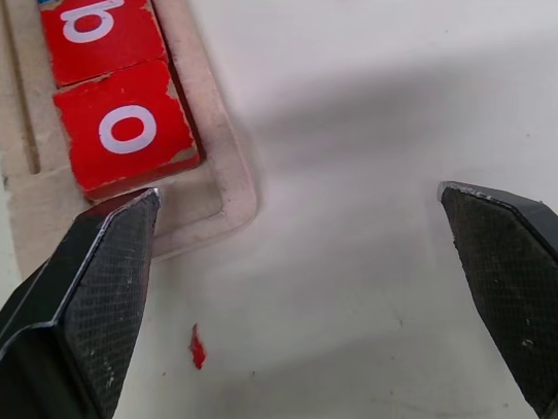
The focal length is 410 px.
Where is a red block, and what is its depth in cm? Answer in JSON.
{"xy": [100, 28], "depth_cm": 11.4}
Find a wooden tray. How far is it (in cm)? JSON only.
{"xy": [210, 200], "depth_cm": 10.9}
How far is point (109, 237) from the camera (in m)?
0.07
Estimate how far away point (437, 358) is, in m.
0.10
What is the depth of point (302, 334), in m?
0.10
